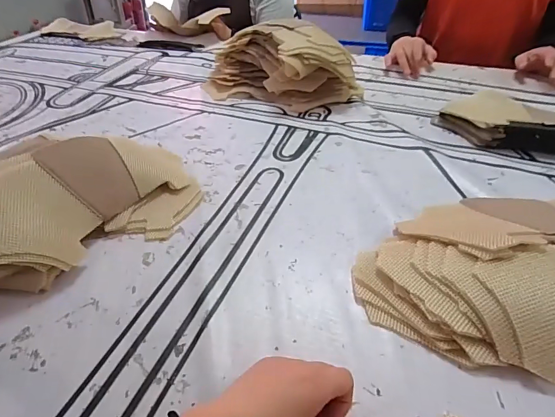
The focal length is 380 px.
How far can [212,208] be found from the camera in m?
0.558

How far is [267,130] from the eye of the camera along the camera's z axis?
2.403 feet

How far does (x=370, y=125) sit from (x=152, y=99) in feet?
1.572

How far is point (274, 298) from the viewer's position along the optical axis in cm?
44.2

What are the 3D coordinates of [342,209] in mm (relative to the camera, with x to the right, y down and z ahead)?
(91, 0, 563)

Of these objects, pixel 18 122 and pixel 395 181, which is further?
pixel 18 122

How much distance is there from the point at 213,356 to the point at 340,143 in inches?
17.65

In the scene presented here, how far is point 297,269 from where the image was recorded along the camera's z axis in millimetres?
475

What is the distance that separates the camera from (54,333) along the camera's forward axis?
0.393 metres

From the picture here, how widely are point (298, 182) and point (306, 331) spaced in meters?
0.259

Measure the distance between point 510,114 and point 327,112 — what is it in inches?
12.19

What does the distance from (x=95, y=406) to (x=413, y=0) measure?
1310mm

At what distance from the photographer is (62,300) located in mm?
423

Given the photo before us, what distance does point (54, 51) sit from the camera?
1.091 m

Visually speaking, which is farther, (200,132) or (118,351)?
(200,132)

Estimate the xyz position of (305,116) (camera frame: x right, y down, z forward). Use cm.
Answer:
(5.3, -18.8, 77.8)

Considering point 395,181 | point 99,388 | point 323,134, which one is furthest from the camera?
point 323,134

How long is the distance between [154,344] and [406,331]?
26.2 centimetres

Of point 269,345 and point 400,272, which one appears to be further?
point 400,272

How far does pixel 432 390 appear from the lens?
0.371 meters

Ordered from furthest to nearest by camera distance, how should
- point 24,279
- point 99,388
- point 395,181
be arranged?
point 395,181, point 24,279, point 99,388

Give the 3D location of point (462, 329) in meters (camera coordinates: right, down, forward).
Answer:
(0.178, 0.118, 0.399)

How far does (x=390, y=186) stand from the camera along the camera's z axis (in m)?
0.606
